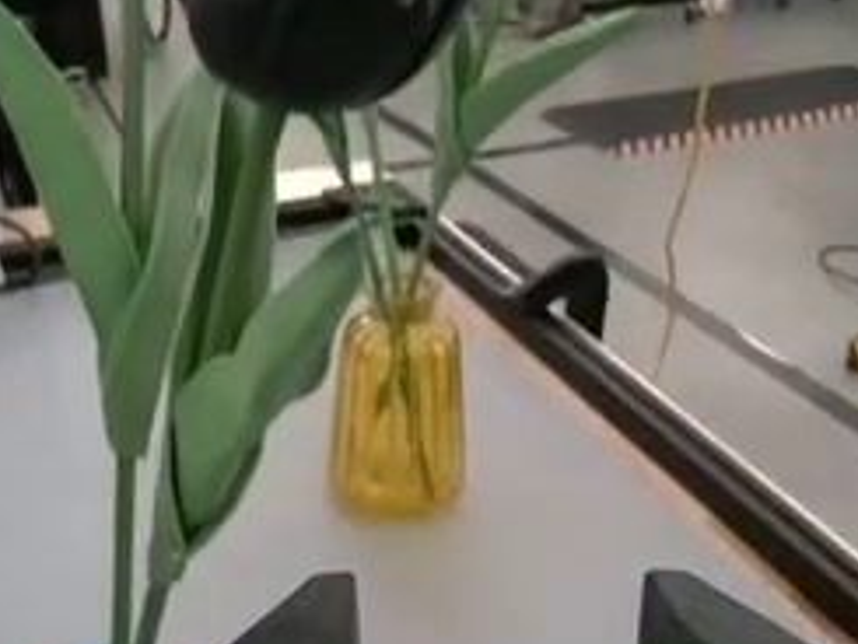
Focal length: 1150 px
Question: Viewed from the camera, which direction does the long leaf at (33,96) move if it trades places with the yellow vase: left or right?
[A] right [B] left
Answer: A

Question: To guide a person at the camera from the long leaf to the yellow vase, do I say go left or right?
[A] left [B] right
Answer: B

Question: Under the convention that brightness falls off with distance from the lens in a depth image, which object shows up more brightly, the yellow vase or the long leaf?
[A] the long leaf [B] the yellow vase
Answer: A

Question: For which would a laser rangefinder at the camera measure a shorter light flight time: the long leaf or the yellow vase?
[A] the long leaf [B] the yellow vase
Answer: A

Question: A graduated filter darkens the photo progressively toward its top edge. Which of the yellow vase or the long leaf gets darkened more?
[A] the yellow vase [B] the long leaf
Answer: B

